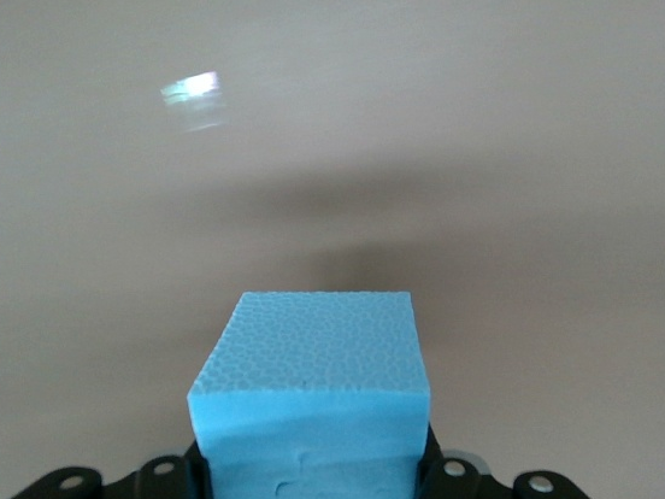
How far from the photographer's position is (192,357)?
306 mm

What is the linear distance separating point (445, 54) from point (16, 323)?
309 millimetres

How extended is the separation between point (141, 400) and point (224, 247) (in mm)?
122

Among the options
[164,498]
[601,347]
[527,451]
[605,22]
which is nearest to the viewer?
[164,498]

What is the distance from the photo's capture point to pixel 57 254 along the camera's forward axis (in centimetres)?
29.0

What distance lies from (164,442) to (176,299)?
10.6 centimetres

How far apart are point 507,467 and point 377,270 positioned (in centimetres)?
17.3

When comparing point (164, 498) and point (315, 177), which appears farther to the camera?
point (315, 177)

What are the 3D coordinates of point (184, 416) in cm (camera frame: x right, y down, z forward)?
(-9.9, 11.2, 31.8)

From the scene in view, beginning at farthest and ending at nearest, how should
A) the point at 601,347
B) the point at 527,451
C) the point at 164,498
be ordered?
the point at 527,451
the point at 601,347
the point at 164,498

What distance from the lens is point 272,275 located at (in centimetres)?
29.1

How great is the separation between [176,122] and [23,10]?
3.76 inches

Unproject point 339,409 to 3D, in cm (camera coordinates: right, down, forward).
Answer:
(0.2, 3.9, 11.5)

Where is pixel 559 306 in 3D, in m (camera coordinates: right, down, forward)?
(0.146, 0.037, 0.293)

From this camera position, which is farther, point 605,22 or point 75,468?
point 605,22

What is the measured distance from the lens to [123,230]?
0.285 meters

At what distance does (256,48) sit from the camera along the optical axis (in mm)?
256

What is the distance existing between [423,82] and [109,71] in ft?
0.573

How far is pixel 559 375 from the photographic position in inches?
12.03

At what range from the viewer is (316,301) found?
0.160m

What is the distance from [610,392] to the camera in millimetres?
308

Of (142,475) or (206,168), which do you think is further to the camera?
(206,168)

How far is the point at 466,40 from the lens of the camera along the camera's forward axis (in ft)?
0.829
